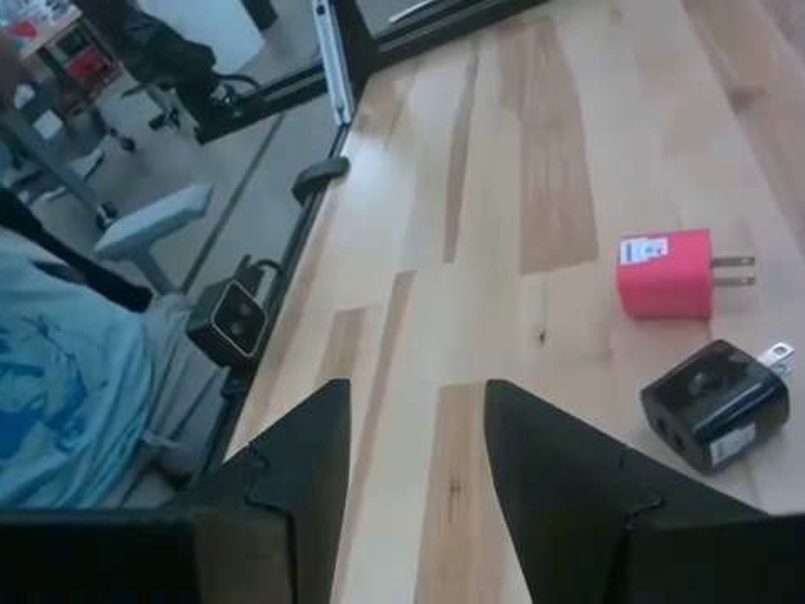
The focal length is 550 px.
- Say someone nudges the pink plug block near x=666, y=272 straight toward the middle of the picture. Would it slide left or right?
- Left.
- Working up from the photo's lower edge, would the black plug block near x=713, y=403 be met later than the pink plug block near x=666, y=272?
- No.
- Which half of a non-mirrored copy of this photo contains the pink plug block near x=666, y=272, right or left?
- Right.
